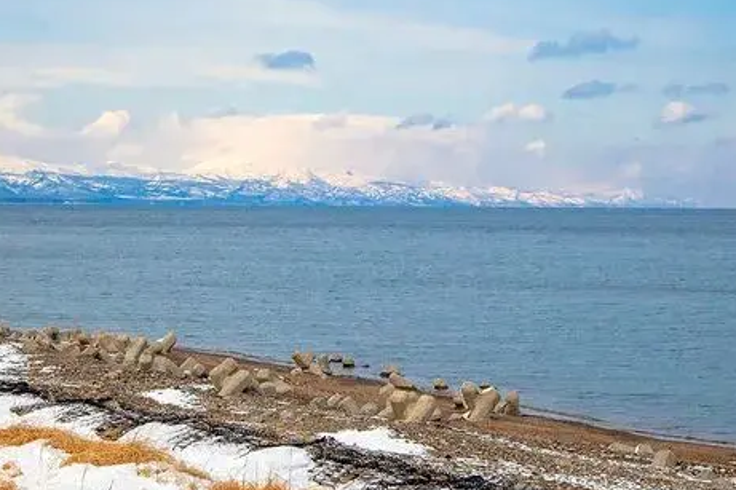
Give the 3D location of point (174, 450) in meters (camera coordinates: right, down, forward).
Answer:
(-3.35, 3.57, 17.94)

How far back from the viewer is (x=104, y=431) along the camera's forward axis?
63.5ft

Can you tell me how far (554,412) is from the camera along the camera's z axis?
36373 mm

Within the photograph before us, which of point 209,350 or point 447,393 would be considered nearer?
point 447,393

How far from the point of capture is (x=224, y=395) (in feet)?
92.9

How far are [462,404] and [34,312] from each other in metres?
38.9

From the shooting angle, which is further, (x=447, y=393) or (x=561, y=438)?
(x=447, y=393)

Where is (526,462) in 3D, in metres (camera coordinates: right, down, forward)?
(3.28, 4.51, 21.60)

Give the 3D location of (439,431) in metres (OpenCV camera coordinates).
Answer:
(1.70, 4.43, 24.62)

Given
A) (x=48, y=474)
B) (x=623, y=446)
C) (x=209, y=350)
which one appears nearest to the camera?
(x=48, y=474)

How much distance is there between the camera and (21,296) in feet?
243

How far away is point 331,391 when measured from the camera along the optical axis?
117 feet

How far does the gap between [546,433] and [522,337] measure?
27.3 m

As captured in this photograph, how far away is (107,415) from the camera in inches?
813

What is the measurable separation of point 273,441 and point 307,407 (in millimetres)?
8922

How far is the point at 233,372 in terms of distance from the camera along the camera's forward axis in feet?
102

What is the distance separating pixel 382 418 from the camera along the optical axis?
26148mm

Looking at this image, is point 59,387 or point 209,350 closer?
point 59,387

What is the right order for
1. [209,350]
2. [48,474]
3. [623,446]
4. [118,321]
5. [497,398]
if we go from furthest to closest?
[118,321], [209,350], [497,398], [623,446], [48,474]

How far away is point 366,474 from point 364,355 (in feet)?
110

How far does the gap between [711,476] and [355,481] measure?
33.7ft

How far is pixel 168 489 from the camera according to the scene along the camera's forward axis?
13378mm

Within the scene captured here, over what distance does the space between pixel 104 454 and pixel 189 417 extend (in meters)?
6.72
